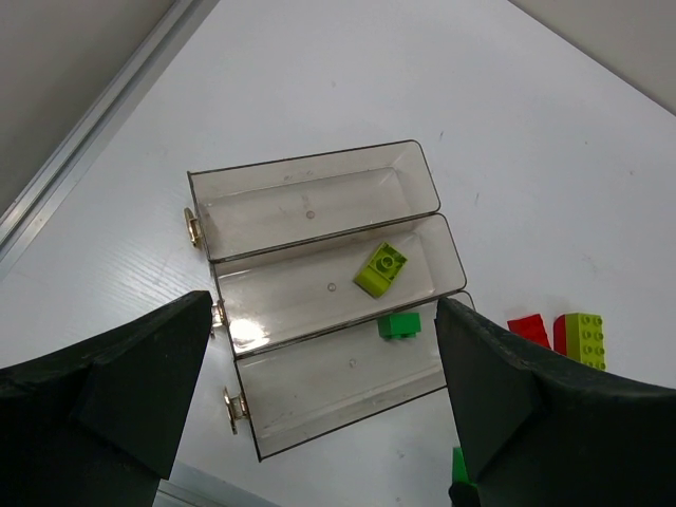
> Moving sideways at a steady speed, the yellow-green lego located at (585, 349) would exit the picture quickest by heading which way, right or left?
right
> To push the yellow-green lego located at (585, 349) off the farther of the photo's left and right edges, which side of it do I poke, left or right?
right
